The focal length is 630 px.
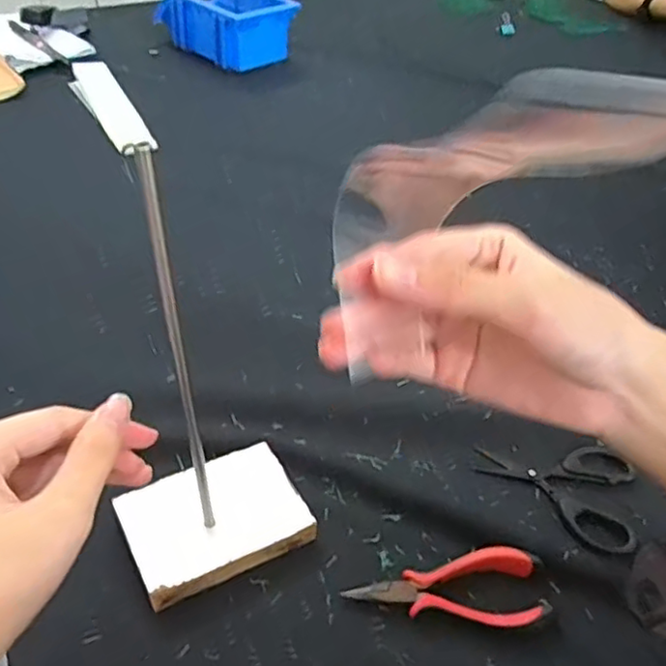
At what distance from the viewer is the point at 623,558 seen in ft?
1.295

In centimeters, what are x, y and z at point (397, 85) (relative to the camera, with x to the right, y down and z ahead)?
(9.3, -35.5, 91.7)

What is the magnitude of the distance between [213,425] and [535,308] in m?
0.275

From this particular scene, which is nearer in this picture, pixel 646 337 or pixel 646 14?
pixel 646 337

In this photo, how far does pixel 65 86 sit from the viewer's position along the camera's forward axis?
2.642 feet

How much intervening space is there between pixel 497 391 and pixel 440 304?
0.064m

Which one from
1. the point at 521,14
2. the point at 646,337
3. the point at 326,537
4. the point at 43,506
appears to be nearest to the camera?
the point at 43,506

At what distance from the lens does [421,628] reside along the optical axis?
0.349 meters

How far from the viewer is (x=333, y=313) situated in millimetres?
226

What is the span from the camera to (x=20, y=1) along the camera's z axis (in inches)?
66.27

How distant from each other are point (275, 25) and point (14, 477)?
2.593 ft

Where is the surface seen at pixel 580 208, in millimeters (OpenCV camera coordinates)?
(263, -132, 672)

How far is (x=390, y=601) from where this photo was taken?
14.02 inches

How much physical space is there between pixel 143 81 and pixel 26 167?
239 millimetres

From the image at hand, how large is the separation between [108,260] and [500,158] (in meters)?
0.464

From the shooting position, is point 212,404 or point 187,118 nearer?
point 212,404

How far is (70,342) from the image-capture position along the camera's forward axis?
490 mm

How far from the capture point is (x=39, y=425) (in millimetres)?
254

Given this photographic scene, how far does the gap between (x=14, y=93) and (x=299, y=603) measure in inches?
27.96

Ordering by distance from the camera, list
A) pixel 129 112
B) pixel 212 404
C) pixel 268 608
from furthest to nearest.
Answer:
pixel 129 112 → pixel 212 404 → pixel 268 608

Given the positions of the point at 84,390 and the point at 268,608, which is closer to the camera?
the point at 268,608

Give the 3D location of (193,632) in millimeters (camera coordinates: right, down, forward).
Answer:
(-75, 161, 337)

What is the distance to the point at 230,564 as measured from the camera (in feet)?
1.169
